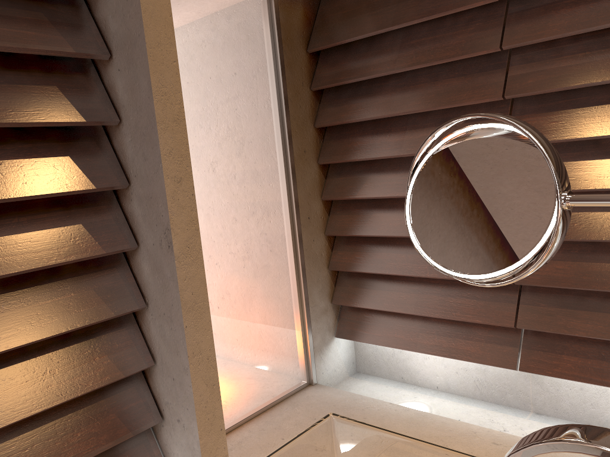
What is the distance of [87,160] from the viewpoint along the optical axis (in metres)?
1.54

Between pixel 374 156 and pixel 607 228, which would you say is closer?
pixel 607 228

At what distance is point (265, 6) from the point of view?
2.52m

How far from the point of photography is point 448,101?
225 cm

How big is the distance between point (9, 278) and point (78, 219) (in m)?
0.24

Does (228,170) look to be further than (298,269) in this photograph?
No

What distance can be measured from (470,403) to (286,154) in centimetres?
150

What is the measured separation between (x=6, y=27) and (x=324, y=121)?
1.59 metres

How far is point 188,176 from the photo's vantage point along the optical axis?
5.08 ft

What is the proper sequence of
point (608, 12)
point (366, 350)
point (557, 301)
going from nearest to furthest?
1. point (608, 12)
2. point (557, 301)
3. point (366, 350)

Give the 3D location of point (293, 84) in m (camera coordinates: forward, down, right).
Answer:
(2.62, -0.71, -0.06)

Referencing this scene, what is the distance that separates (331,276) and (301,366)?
1.63 feet

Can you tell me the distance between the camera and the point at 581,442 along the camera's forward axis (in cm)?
35

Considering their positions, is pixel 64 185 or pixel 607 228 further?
pixel 607 228

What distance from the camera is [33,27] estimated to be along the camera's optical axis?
1.42 metres

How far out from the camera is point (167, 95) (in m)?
1.49

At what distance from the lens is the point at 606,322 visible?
79.0 inches

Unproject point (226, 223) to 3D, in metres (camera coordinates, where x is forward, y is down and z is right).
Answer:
(2.34, -0.02, -0.35)

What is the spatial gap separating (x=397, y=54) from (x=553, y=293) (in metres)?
1.24

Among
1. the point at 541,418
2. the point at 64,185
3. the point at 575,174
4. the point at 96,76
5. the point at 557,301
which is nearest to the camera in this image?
the point at 64,185

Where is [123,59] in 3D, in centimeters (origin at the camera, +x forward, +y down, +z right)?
(152, -49, -52)

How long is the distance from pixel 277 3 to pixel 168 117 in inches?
51.8

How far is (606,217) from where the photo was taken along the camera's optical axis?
1960 mm
